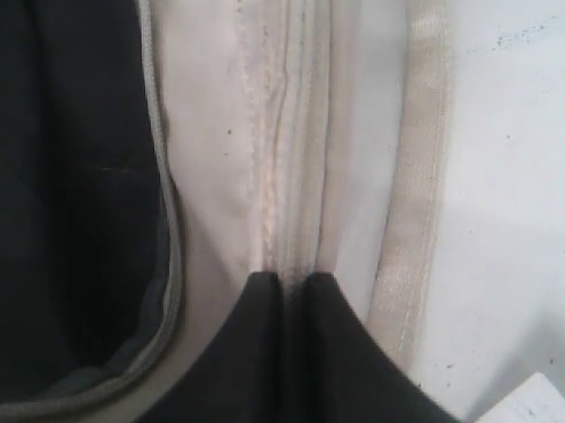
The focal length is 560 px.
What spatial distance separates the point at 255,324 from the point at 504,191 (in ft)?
0.513

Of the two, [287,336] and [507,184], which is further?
[507,184]

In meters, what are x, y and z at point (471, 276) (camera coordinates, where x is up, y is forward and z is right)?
(-0.024, 0.212, 0.070)

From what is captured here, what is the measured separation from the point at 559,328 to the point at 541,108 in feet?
0.283

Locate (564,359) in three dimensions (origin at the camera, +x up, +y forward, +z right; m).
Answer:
(-0.050, 0.200, 0.097)

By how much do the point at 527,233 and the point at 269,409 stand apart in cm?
17.0

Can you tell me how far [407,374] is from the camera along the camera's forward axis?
0.204 m

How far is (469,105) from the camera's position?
0.231m

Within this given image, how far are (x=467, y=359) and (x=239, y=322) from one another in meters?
0.136

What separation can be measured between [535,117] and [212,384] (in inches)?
7.67

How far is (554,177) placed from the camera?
0.218 metres

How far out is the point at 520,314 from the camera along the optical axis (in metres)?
0.206

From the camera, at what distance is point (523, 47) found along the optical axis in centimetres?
23.5

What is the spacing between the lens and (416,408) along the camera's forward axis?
73 mm

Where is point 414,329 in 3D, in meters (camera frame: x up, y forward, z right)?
(-0.042, 0.207, 0.047)

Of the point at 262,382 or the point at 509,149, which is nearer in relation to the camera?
the point at 262,382

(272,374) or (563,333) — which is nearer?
(272,374)

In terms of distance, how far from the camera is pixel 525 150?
0.223 metres

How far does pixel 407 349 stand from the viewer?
20.5cm

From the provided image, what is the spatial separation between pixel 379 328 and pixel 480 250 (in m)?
0.051

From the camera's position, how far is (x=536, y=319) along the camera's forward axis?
0.672 ft
